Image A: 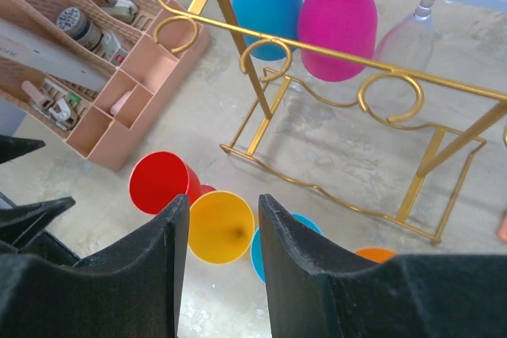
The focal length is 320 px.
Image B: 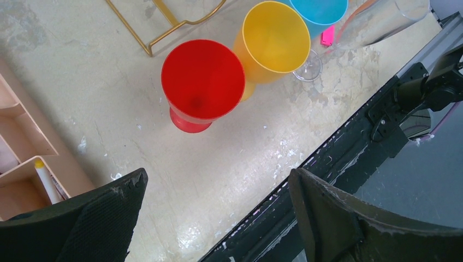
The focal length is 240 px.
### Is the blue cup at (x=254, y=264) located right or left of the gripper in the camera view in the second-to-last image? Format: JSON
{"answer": "right"}

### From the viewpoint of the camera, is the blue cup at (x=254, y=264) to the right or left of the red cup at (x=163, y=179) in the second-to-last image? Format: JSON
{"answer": "right"}

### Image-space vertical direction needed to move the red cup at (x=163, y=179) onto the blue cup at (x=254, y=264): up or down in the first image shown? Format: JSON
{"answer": "down"}

